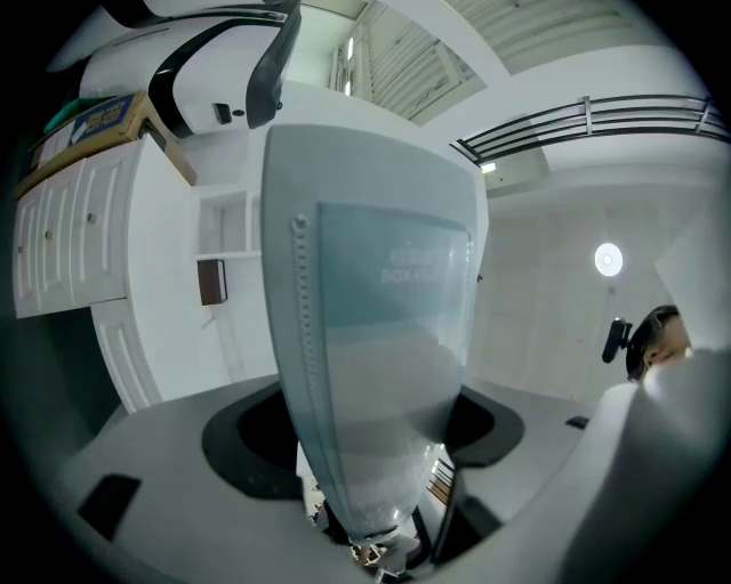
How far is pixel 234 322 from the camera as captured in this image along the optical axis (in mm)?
731

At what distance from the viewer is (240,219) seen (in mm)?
688

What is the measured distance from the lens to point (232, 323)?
2.377ft

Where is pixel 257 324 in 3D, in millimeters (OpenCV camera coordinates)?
(-571, 178, 808)

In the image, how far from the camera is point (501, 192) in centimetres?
248.1

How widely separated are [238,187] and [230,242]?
25.6cm

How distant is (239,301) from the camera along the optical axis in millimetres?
741

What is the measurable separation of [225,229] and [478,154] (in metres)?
2.856

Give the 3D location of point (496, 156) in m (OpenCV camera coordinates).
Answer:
(1.742, -1.807, 1.643)

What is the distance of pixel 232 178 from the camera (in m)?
0.556

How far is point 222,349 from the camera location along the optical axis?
69.3 centimetres

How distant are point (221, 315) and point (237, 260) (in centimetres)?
27.8

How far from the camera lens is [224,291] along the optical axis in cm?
66.8

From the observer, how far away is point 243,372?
766 mm

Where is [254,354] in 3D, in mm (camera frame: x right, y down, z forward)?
(-605, 343, 803)
